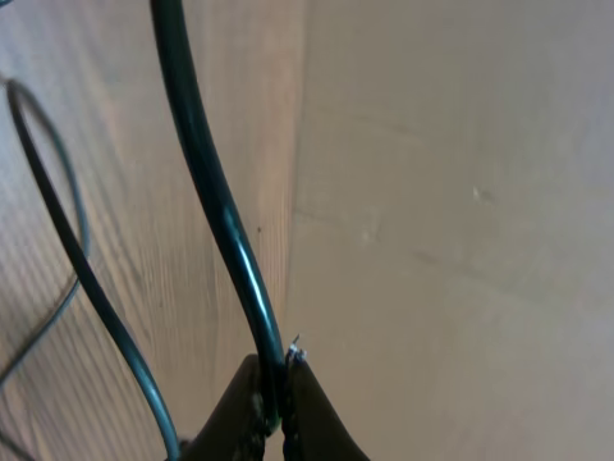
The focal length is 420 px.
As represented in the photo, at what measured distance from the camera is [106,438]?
1.337 ft

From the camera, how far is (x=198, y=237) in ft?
1.402

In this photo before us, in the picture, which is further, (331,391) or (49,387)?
(331,391)

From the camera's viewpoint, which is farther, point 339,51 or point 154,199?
point 339,51

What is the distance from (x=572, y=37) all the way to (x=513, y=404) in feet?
1.367

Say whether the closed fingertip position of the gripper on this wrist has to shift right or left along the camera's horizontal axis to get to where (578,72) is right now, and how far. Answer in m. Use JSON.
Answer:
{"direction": "right", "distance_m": 0.235}

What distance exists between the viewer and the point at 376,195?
51.1cm

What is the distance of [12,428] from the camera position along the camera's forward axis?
0.309 meters

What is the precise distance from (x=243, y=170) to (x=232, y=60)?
0.385ft

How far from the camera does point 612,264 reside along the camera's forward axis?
410 mm

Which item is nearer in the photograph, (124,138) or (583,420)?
(124,138)

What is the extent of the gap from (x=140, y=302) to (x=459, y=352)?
15.62 inches

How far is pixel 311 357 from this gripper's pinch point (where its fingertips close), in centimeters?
63.5

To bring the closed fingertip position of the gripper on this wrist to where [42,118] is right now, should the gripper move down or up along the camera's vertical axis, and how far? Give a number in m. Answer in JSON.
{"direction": "up", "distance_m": 0.105}

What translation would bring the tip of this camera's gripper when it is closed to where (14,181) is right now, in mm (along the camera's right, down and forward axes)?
(-178, -65, 155)

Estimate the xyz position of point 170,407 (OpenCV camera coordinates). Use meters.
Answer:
(-0.164, 0.214, 0.489)

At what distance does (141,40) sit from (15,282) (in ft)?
0.632

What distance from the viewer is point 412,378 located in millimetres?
602

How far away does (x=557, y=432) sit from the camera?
1.689ft

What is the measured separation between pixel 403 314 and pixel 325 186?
200 millimetres

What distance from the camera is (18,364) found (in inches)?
11.61

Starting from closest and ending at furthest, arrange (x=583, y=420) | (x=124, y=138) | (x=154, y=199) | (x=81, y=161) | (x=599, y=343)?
(x=81, y=161)
(x=124, y=138)
(x=154, y=199)
(x=599, y=343)
(x=583, y=420)

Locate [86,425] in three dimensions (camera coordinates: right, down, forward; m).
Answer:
(-0.209, 0.185, 0.377)

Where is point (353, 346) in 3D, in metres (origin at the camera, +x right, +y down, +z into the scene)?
(0.070, 0.176, 0.638)

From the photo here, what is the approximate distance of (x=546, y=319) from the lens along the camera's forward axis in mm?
464

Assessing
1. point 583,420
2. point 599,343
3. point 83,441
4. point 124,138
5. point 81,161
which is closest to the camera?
point 81,161

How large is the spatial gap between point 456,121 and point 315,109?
0.163 m
